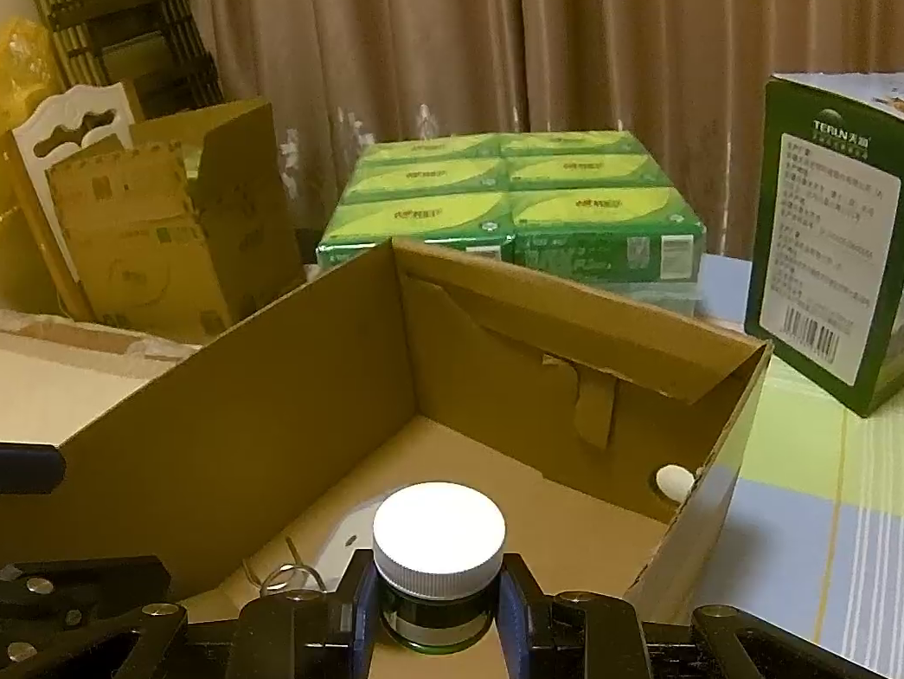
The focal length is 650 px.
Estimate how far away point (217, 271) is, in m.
1.048
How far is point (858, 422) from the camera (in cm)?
37.3
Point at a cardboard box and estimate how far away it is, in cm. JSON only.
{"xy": [470, 222], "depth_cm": 42.9}
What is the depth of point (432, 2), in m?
1.241
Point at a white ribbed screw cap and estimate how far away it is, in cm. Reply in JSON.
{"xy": [436, 534], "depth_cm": 12.9}
